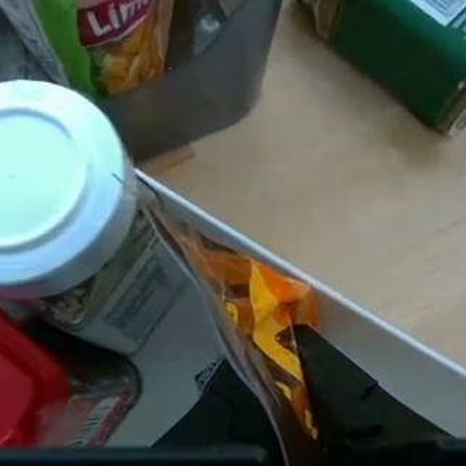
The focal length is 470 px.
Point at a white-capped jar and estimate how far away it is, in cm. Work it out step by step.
Pixel: (20, 216)
Endpoints: (4, 297), (97, 109)
Apparent size = sqrt((97 - 4)^2 + (297 - 109)^2) = 210 px
True size ≈ 4.1 cm
Depth = focal length * true size / apparent size = 470 * 4.1 / 210 = 9.2 cm
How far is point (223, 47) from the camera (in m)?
0.166
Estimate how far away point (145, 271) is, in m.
0.127
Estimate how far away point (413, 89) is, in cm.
19.7
